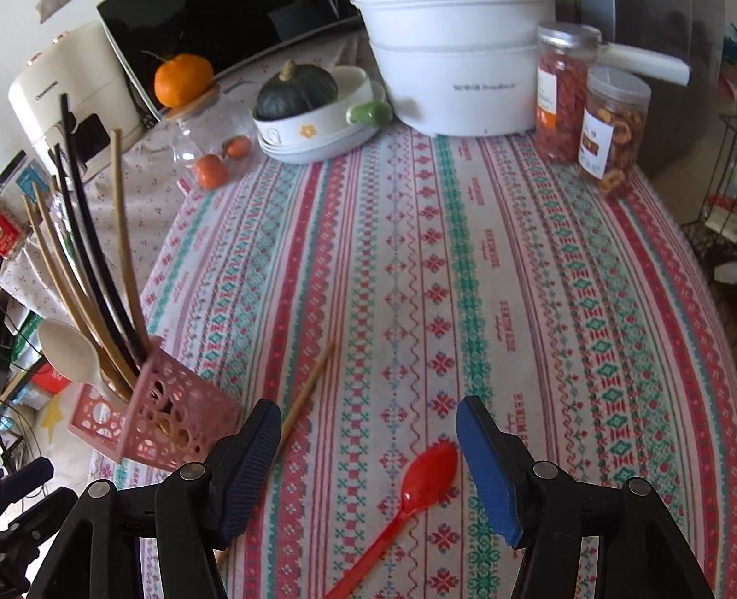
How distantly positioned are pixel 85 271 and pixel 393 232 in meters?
0.25

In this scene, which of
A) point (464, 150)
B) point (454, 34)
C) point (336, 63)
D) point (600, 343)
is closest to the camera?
point (600, 343)

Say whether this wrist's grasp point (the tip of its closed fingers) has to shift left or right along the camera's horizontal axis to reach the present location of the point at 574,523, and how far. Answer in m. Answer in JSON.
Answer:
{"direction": "right", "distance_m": 0.044}

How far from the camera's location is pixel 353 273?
0.28 metres

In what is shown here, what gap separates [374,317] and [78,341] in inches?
8.52

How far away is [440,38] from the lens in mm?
237

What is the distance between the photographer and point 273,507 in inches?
7.71

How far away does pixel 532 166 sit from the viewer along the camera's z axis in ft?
1.01

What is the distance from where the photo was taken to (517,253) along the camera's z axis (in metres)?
0.26

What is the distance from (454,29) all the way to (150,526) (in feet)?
1.23

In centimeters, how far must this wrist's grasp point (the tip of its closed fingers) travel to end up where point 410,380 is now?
10.0

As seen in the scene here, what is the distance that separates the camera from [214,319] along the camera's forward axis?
296 mm

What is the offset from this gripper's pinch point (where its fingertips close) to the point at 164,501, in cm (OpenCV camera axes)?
(-4.9, 0.8, -7.0)

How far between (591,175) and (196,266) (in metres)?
0.42

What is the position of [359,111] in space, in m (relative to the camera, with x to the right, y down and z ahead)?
(-0.011, -0.212, 0.319)

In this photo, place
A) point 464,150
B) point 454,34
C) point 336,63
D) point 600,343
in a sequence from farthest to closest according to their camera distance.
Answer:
point 336,63
point 464,150
point 454,34
point 600,343

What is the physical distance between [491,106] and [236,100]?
1.097ft

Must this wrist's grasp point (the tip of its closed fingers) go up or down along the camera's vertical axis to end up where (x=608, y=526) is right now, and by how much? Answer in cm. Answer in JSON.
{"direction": "down", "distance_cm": 1.7}

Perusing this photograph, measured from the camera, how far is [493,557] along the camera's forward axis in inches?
5.85

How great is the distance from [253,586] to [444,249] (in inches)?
11.76

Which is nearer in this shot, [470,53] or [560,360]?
[560,360]

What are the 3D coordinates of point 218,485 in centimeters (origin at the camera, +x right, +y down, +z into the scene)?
(-3.7, 4.3, 6.9)

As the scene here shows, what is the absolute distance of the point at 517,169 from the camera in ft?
1.00

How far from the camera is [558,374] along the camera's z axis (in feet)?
0.65

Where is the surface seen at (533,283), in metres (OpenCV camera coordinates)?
(0.124, -0.020, 0.239)

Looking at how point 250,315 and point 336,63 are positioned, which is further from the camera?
point 336,63

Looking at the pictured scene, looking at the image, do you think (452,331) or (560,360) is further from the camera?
(452,331)
